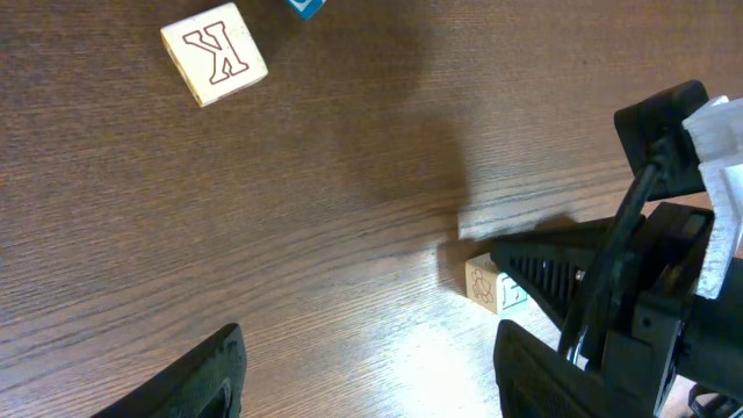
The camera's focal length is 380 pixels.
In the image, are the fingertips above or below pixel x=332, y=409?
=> In the image, the fingertips are above pixel x=332, y=409.
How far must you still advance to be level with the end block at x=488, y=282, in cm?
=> About 13 cm along the axis.
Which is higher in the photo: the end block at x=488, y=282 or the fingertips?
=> The end block at x=488, y=282 is higher in the photo.
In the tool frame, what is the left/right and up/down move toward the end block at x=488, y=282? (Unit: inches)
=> You'd move 3 in right and 3 in down.
